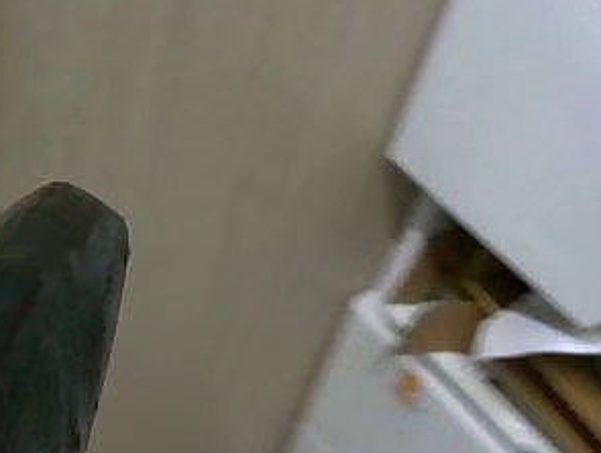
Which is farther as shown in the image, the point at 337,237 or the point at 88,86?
the point at 337,237

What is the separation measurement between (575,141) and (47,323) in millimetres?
343

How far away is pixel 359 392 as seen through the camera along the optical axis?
58.5cm

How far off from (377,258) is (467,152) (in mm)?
119

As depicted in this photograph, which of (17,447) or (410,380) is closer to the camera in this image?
(17,447)

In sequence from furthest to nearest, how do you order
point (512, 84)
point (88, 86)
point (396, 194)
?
1. point (396, 194)
2. point (512, 84)
3. point (88, 86)

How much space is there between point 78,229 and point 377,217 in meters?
0.403

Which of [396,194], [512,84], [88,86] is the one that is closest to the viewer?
[88,86]

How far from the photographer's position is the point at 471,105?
41.2cm

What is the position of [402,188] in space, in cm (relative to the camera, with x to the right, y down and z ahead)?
(6.1, -2.1, 48.5)

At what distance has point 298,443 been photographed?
665mm

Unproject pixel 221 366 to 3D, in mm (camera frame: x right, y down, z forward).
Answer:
(-45, 81, 468)

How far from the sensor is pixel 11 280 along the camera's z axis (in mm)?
72

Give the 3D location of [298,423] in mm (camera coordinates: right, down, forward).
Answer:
(-2, 155, 637)

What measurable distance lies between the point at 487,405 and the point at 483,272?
8.3cm

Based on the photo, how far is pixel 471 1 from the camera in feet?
1.287

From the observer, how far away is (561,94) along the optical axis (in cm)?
37.5

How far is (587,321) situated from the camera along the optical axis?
0.398 meters

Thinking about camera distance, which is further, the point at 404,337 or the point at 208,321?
the point at 404,337

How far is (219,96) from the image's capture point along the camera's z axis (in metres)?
0.326

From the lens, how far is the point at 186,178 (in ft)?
1.129

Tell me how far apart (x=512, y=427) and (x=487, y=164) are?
0.177 meters

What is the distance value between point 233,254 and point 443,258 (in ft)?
0.529
